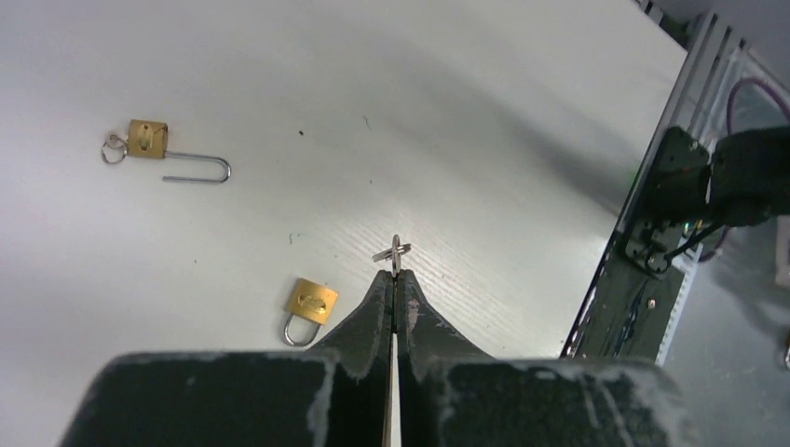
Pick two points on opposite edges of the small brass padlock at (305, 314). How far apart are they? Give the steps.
Real size ≈ 3.7 cm
Opposite edges: (287, 307), (325, 323)
Size in the image = √((325 − 287)² + (323 − 307)²) = 41 px
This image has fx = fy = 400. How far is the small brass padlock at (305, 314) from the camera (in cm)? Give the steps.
Distance = focal length × real size ÷ size in the image = 400 × 3.7 ÷ 41 = 36.1 cm
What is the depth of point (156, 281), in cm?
33.1
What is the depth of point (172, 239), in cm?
33.8
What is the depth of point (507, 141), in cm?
44.9
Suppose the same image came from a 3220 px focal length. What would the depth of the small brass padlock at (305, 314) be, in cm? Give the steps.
Distance = focal length × real size ÷ size in the image = 3220 × 3.7 ÷ 41 = 290.6 cm
